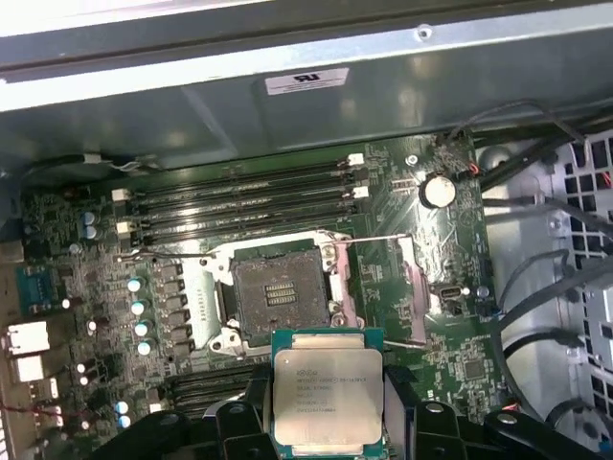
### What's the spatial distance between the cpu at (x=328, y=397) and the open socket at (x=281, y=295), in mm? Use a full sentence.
A string stretched from the cpu at (x=328, y=397) to the open socket at (x=281, y=295) would measure 107 mm.

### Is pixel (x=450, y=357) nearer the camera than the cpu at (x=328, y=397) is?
no

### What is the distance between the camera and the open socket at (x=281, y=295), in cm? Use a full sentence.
The depth of the open socket at (x=281, y=295) is 25.0 cm.

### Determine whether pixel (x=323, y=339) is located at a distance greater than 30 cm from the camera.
no

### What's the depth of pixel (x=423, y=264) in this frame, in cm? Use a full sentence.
Seen from the camera, pixel (x=423, y=264) lies at a depth of 25.6 cm.

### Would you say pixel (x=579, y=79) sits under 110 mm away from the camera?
no

